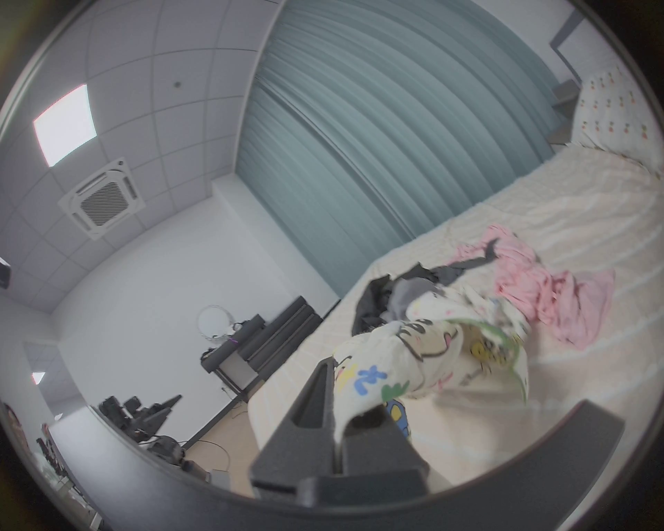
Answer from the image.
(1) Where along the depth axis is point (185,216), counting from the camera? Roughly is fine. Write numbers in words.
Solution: two hundred forty-four centimetres
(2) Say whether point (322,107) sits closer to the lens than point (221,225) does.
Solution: yes
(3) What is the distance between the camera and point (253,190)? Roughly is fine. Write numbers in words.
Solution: two hundred sixty-seven centimetres
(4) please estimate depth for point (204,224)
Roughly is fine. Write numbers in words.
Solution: two hundred fifty-seven centimetres
